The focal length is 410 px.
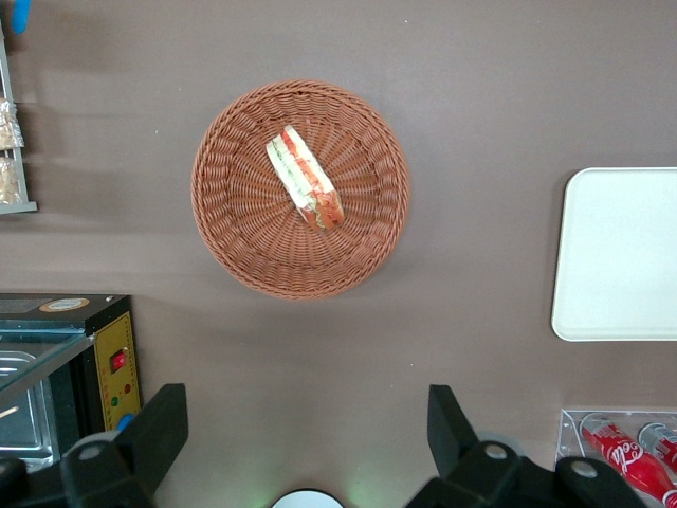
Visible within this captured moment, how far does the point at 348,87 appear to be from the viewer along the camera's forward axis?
57.2 centimetres

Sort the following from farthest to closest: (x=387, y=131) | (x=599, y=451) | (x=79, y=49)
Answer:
(x=599, y=451) → (x=79, y=49) → (x=387, y=131)

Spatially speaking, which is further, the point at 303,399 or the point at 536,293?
the point at 303,399

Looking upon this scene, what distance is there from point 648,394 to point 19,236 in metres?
1.029

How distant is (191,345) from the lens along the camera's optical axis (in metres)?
0.660

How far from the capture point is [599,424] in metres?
0.652

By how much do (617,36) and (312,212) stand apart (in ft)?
1.569

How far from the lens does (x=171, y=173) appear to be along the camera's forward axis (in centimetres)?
60.2

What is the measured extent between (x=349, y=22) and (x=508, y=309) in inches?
18.82

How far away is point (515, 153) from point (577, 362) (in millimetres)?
349

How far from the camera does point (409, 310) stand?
0.641 meters

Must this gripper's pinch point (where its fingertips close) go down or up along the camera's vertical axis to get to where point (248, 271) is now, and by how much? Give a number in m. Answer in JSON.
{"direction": "up", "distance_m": 0.036}

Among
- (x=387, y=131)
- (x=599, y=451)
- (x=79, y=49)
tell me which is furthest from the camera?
(x=599, y=451)

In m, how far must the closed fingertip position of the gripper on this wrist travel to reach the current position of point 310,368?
0.519

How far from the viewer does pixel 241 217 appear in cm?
59.9

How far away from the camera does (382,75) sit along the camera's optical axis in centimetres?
56.8

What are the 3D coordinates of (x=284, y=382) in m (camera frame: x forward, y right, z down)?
(0.672, -0.094, 0.202)

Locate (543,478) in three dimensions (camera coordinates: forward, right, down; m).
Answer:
(0.100, 0.050, 0.054)

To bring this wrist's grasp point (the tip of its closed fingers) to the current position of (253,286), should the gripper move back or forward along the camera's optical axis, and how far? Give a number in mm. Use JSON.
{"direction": "forward", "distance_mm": 413}

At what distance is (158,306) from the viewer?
64.7 cm

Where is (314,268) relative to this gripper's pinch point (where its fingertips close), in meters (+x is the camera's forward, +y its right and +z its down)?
(0.448, -0.027, -0.039)

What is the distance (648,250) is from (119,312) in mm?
799

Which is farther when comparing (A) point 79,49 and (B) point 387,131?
(A) point 79,49

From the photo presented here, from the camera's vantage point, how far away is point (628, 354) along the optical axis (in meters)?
0.651

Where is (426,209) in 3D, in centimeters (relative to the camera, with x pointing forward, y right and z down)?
(60.6, 12.6, -7.5)

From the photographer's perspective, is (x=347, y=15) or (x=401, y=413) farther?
(x=401, y=413)

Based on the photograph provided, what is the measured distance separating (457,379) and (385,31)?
53.3cm
